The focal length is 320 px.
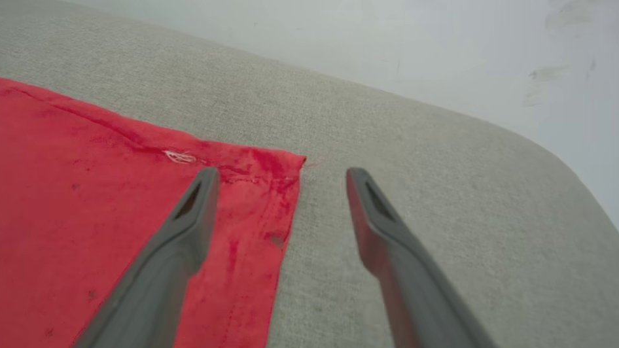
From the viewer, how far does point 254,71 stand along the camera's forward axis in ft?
0.991

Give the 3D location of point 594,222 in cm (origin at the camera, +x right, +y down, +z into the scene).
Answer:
(23.7, 4.0, 28.3)

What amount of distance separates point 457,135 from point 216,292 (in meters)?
0.268

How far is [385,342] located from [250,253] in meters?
0.076

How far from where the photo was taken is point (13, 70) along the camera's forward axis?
0.206 meters

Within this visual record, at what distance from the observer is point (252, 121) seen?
237 millimetres

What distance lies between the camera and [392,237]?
0.264ft

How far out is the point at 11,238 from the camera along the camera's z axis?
0.133 m

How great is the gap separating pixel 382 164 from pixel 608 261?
0.593ft

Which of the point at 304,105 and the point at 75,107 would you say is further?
the point at 304,105

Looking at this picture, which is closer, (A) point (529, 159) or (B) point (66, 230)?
(B) point (66, 230)

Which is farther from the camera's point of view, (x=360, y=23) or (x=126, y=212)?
(x=360, y=23)

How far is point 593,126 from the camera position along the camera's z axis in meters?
0.515

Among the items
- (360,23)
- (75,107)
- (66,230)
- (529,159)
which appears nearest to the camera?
(66,230)

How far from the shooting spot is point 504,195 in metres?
0.265

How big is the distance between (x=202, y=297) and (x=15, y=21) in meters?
0.323

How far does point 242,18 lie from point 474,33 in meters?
0.338

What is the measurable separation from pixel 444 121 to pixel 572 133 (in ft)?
1.112

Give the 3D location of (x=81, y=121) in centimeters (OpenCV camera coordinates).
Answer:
(-14.4, -3.3, 18.7)

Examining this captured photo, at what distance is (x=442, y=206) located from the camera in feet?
0.760

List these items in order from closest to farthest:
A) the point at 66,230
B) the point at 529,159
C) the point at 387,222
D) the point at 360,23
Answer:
the point at 387,222 < the point at 66,230 < the point at 529,159 < the point at 360,23

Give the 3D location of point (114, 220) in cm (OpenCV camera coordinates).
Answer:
(-9.8, 2.4, 15.3)

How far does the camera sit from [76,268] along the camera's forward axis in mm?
134
